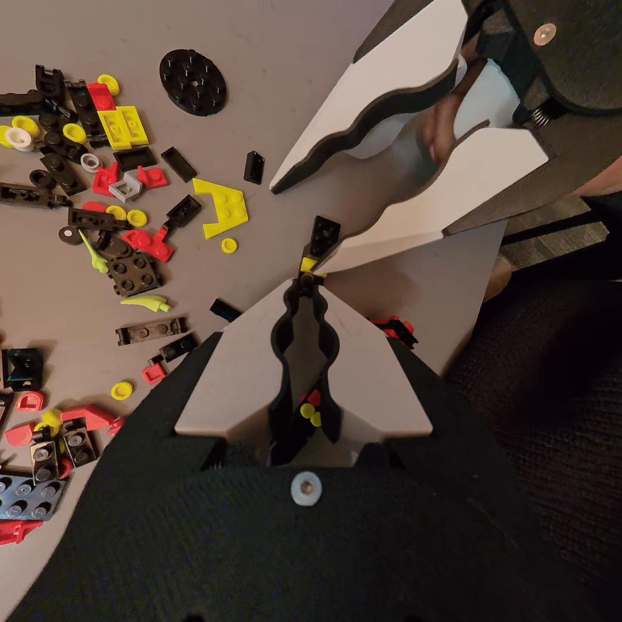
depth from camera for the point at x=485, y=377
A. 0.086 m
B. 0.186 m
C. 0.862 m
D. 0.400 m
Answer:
B
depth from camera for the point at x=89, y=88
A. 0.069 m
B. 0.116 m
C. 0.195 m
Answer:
B
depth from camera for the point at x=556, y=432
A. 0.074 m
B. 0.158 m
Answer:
B
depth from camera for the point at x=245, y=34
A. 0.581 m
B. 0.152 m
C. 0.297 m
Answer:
B
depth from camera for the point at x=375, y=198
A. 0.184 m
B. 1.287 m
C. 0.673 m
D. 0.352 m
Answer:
A
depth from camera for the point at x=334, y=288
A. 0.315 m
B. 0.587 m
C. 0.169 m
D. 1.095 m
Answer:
C
